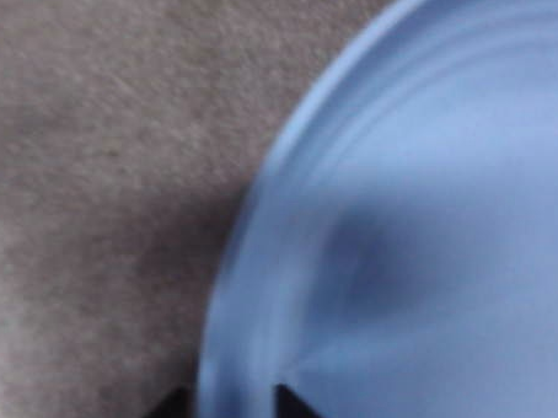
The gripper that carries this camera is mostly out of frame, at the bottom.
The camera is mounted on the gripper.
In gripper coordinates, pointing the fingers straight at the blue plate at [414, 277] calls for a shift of 4.2 centimeters to the right and 2.4 centimeters up.
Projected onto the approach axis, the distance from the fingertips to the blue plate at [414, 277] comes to 1.6 centimeters.
